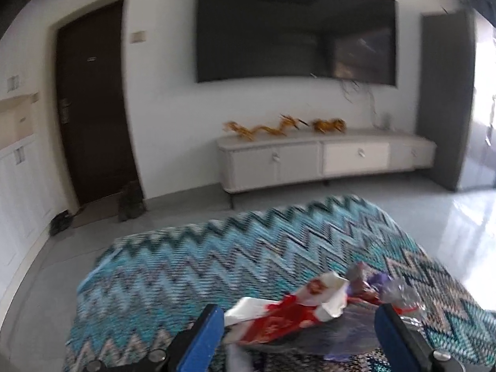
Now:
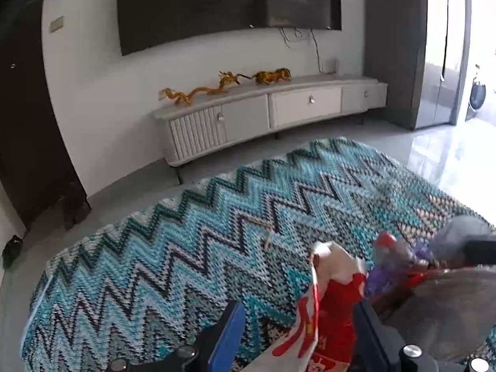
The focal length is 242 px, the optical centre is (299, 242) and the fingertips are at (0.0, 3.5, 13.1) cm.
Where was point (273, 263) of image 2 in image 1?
[271, 273]
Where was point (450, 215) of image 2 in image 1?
[415, 267]
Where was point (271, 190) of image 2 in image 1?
[286, 229]
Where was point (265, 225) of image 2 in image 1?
[275, 250]
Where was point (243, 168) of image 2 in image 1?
[272, 209]
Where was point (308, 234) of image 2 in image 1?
[301, 262]
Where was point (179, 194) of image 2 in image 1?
[225, 218]
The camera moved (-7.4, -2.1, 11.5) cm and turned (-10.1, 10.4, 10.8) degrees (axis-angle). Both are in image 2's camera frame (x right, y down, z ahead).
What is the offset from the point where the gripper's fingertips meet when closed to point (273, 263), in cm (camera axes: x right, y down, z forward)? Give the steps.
Match in image 1: (271, 273)
Lens distortion: small
Without the rotation = (271, 273) rotated by (10.1, -10.4, -10.8) degrees = (228, 240)
Disparity in x = 228 - 273 = -45 px
Pixels from centre = 228 - 299 = -71 px
Depth = (focal length × move right - pixels from centre × move ahead) / disparity = (242 × (-7.4) - (-71) × 11.5) / (-45) = (-1790.8 - (-816.5)) / (-45) = -974.3 / (-45) = 21.7 cm
Right of the camera = (x - centre x) × depth / focal length = (273 - 299) × 21.7 / 242 = -2.3 cm
Down from the camera = (y - centre y) × depth / focal length = (263 - 242) × 21.7 / 242 = 1.9 cm
Offset = (right, down, depth) - fingertips = (-2.3, 1.9, 21.7) - (0.0, 3.5, 13.1) = (-2.3, -1.6, 8.6) cm
Between the fingers? no
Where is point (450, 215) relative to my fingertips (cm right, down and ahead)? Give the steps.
Match in image 1: (415, 267)
Lens distortion: too large to triangulate
Estimated depth ≈ 25.9 cm
Right of the camera ≈ 18.9 cm
Down from the camera ≈ -3.3 cm
Offset = (right, down, depth) - fingertips = (18.9, -3.3, 25.9) - (0.0, 3.5, 13.1) = (18.9, -6.8, 12.8) cm
Between the fingers? no
